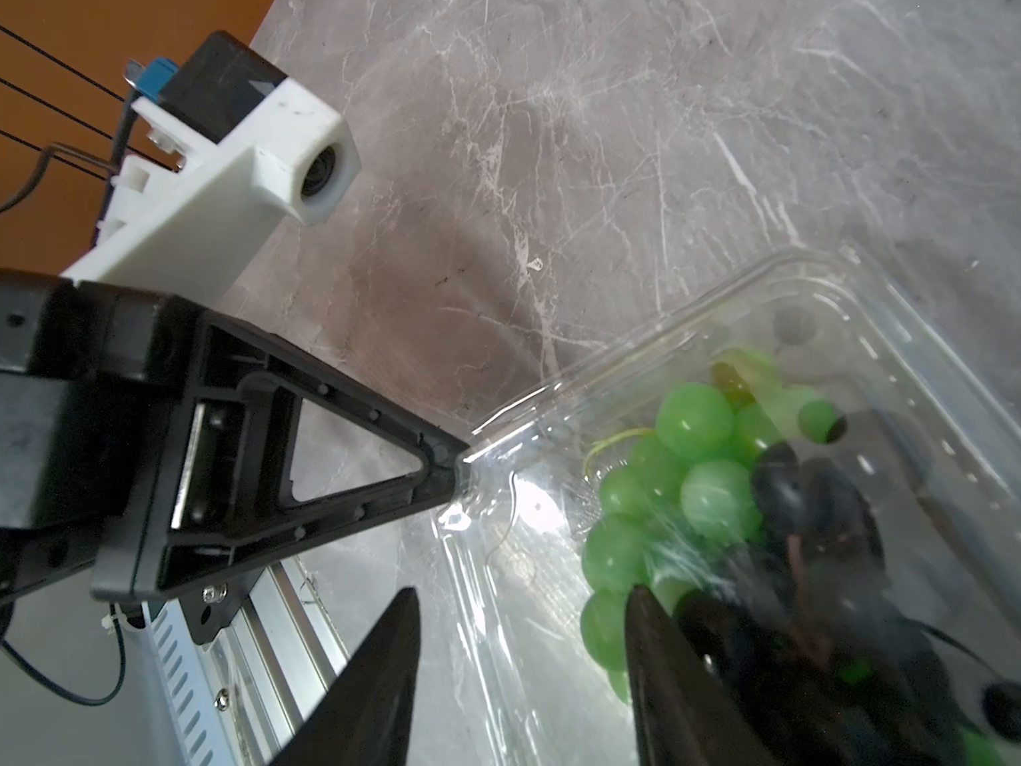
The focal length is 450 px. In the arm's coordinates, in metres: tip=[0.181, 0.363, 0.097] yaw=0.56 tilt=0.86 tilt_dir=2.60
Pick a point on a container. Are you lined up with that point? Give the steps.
Container: pixel (987, 573)
Spot straight below the gripper: (600, 577)
Error right in the picture ≈ 0.100 m
Error up in the picture ≈ 0.003 m
Picture right, in the arm's axes = (cos(yaw), sin(yaw)) = (cos(0.56), sin(0.56)) = (0.847, 0.531)
Picture up, in the arm's axes = (-sin(yaw), cos(yaw)) = (-0.531, 0.847)
Move = error right * picture right + error up * picture up = 0.100 * (0.847, 0.531) + 0.003 * (-0.531, 0.847) = (0.083, 0.056) m
Target = tip + move = (0.181, 0.363) + (0.083, 0.056) = (0.264, 0.419) m
Distance to move = sqrt(0.083^2 + 0.056^2) = 0.100 m
Lined up (within 0.02 m)? 0.100 >= 0.02, so no
